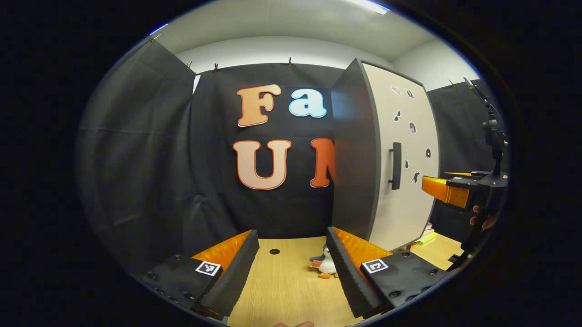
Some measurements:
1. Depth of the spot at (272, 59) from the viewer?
Roughly 0.808 meters from the viewpoint.
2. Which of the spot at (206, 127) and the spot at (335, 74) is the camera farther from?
The spot at (335, 74) sits farther back.
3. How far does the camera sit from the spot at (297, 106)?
Depth: 0.839 meters.
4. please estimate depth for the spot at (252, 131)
It's about 0.803 meters away.
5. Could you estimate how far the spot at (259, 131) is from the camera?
Roughly 0.808 meters from the viewpoint.
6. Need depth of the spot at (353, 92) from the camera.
0.449 meters or so.
